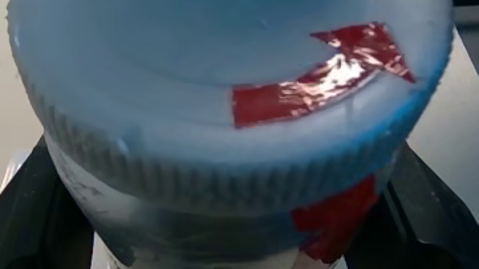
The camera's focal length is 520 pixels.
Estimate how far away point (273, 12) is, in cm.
6.6
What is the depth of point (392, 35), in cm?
6.4
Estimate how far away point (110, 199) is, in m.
0.069
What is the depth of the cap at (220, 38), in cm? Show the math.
True size ≈ 5.6 cm
Edge pixels: (11, 38), (450, 38)
Size in pixels = 450 − 11 = 439 px
Depth = focal length × true size / size in pixels = 520 × 5.6 / 439 = 6.6 cm
